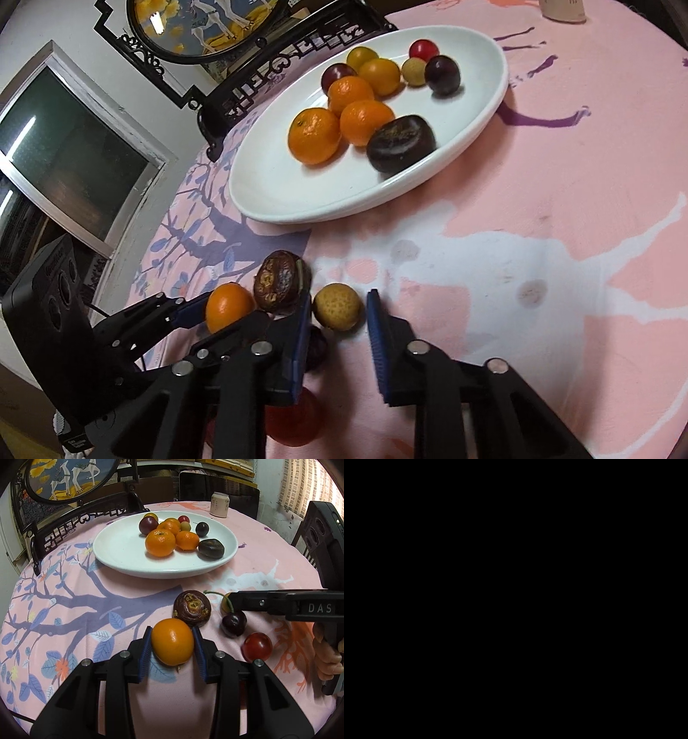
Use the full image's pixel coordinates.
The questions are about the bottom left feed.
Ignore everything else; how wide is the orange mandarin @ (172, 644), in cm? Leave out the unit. 3.5
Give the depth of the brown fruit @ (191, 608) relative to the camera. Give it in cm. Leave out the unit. 12.6
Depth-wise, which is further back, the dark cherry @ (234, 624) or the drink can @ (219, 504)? drink can
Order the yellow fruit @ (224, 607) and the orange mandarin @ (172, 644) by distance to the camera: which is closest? orange mandarin
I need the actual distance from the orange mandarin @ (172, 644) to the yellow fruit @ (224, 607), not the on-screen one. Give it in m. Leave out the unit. 0.074
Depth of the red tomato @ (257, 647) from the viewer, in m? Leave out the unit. 0.094
